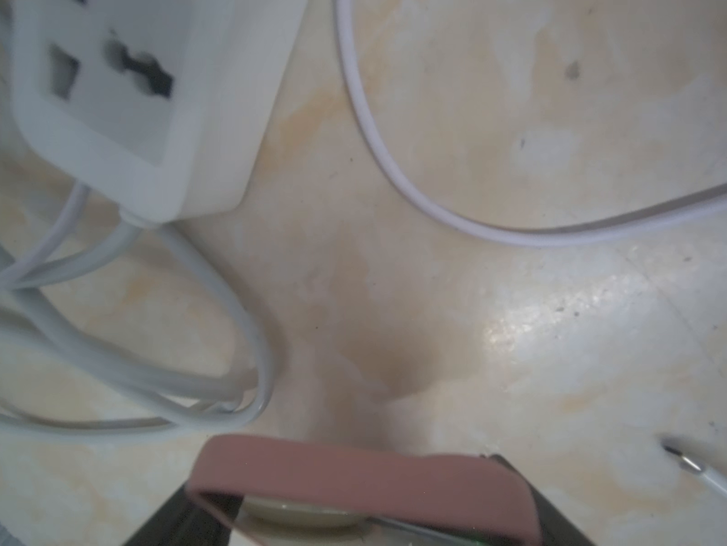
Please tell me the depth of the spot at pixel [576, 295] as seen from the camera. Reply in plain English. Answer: The spot at pixel [576, 295] sits about 102 mm away.
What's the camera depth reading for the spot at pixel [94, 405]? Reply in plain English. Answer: Looks like 143 mm.
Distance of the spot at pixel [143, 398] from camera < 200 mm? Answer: Yes
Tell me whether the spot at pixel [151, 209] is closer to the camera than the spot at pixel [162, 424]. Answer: Yes
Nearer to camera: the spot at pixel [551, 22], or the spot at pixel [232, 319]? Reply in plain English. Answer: Looks like the spot at pixel [551, 22].
